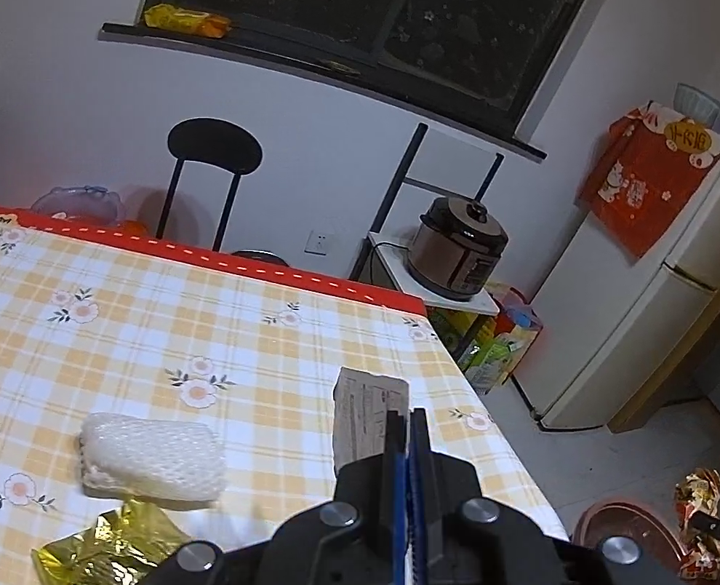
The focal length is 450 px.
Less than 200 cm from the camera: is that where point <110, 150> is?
Yes.
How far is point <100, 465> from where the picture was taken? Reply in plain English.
Roughly 28.1 cm.
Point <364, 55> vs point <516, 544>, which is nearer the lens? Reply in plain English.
Point <516, 544>, by the look of it.
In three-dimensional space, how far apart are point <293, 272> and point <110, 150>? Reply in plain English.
Estimated: 92.1 cm.
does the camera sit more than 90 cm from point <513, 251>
Yes.
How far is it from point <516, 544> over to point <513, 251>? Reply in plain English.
The distance is about 191.1 cm.
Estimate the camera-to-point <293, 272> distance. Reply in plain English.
Approximately 65.7 cm.
